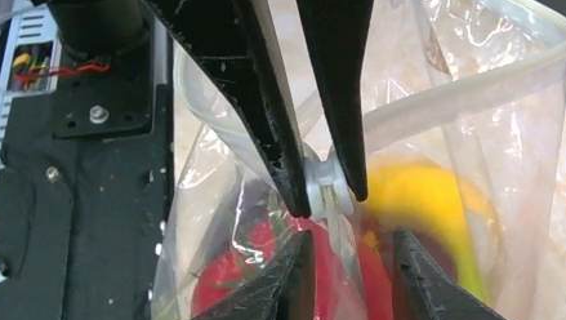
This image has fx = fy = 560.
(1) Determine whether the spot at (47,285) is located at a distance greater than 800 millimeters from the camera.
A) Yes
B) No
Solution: B)
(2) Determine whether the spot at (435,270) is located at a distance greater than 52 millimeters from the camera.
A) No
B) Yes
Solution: B)
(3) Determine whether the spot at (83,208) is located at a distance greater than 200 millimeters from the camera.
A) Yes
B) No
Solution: A)
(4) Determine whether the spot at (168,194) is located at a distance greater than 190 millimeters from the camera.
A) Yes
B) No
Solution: A)
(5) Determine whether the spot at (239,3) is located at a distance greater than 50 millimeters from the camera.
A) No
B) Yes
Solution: B)
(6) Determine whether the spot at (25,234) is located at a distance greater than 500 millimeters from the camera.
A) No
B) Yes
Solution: A)
